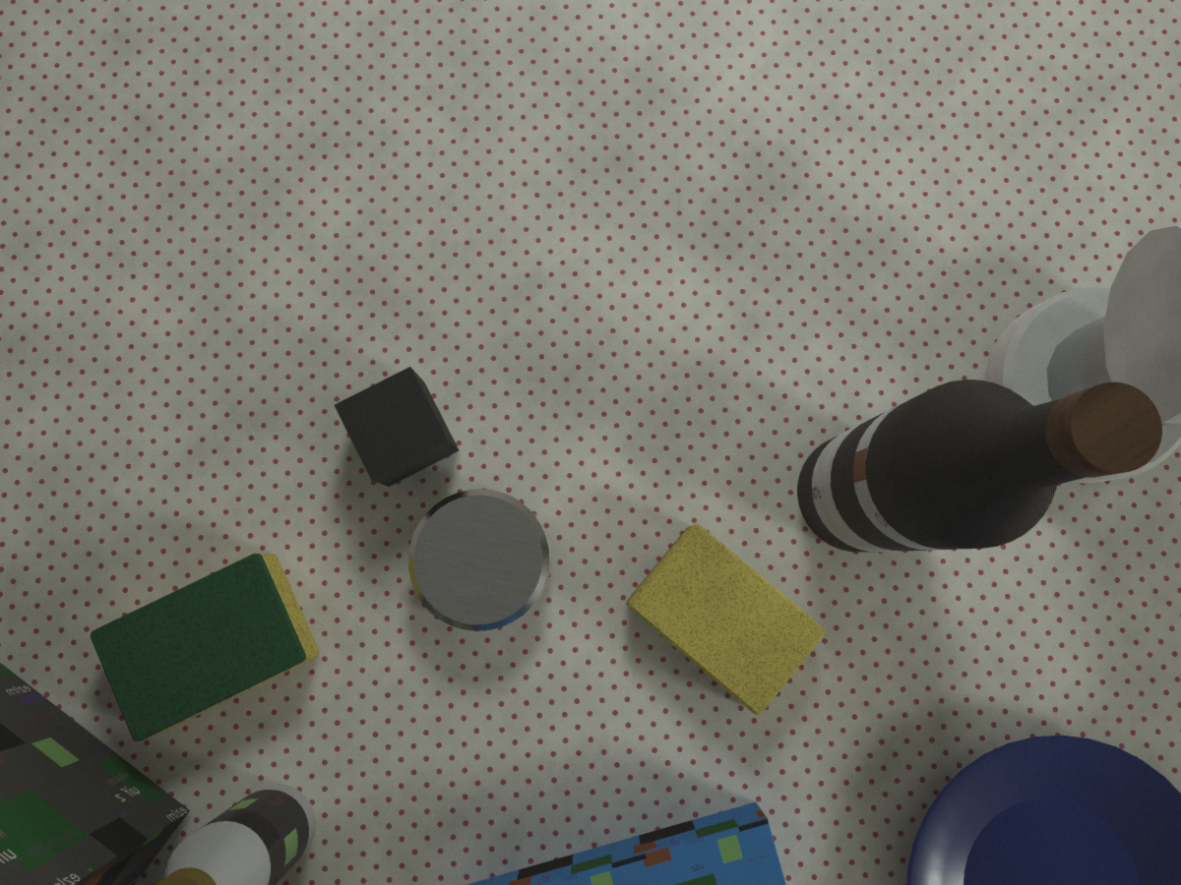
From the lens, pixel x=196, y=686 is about 0.56m away.
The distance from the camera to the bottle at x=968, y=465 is 0.38m.
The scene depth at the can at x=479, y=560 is 0.57m.
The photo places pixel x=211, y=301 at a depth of 0.62m.
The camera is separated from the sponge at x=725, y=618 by 0.56m.
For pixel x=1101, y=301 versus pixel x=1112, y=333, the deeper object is pixel x=1101, y=301.
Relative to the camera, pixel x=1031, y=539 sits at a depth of 0.61m.
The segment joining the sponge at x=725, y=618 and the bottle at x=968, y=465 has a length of 0.22m.
